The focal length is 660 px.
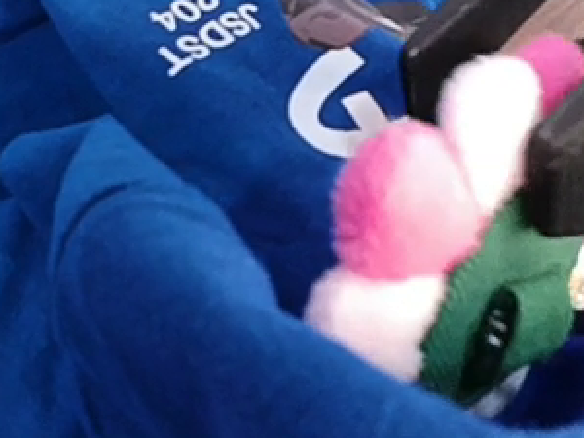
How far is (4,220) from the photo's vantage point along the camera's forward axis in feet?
0.502

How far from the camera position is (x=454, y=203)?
66 mm

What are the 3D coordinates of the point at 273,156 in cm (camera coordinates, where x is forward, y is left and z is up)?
(13.7, 0.4, 1.3)

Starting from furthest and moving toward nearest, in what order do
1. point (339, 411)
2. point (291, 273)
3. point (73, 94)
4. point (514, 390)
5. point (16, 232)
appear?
point (73, 94), point (16, 232), point (291, 273), point (514, 390), point (339, 411)

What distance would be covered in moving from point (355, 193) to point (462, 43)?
38mm

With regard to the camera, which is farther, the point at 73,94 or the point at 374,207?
the point at 73,94

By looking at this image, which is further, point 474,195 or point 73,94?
point 73,94

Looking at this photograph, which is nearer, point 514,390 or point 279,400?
point 279,400

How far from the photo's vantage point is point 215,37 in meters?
0.145

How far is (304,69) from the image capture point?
146mm

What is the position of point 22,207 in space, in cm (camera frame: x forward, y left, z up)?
(14.3, 6.2, 0.3)

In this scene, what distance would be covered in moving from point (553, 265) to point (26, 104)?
0.160 meters

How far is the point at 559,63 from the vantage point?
77mm

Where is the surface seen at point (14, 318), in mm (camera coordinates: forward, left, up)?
(142, 64, -22)

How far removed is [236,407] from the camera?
0.206 feet

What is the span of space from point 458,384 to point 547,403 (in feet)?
0.059

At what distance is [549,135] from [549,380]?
39 mm

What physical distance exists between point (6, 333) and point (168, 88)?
0.218 ft

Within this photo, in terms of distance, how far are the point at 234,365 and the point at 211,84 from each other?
0.089 metres

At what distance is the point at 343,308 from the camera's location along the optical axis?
6.8 centimetres

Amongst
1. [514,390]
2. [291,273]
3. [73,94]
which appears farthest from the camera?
[73,94]

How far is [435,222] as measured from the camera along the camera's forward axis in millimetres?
65

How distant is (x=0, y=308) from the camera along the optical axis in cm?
14.2
